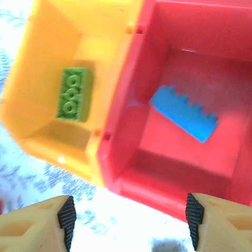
1. Measure the straight-line distance from the red bin at (121, 158) to the point at (134, 108). Answer in mm.
Straight-line distance, the red bin at (121, 158) to the point at (134, 108): 46 mm.
2. So how far is the point at (240, 34) from the point at (79, 29)? Answer in mm.
The Euclidean distance from the point at (240, 34) to the point at (79, 29) measures 182 mm.
3. Who's closer to the camera, the red bin at (121, 158) or the point at (79, 29)?
Of the red bin at (121, 158) and the point at (79, 29), the lower depth value goes to the red bin at (121, 158).
4. Say the depth of the point at (16, 172). Answer in mm.
Measured from the camera, the point at (16, 172) is 288 mm away.
5. What depth does the camera see the point at (134, 108) at? Answer in mm.
From the lens, the point at (134, 108) is about 183 mm away.
